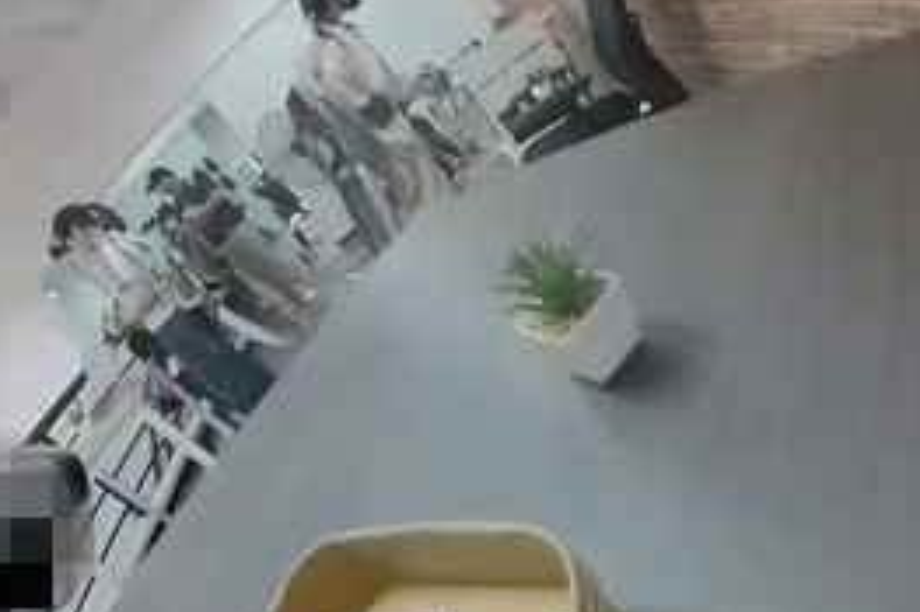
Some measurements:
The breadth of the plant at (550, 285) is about 5.1 cm.
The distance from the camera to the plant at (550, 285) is 28.6 cm.
